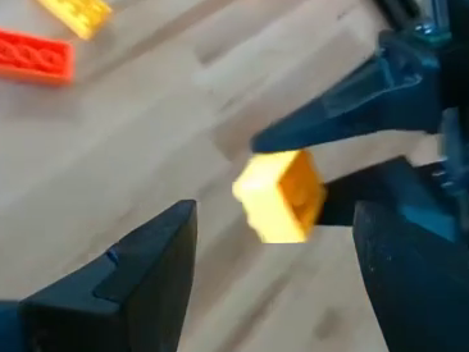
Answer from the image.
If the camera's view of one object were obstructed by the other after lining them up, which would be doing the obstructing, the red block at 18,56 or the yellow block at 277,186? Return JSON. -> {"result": "the yellow block"}
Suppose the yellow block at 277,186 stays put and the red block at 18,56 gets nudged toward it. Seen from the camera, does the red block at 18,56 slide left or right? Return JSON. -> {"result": "right"}
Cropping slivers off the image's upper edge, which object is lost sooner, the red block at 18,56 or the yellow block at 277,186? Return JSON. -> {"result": "the red block"}
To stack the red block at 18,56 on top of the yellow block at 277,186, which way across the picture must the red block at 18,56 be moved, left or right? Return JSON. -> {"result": "right"}
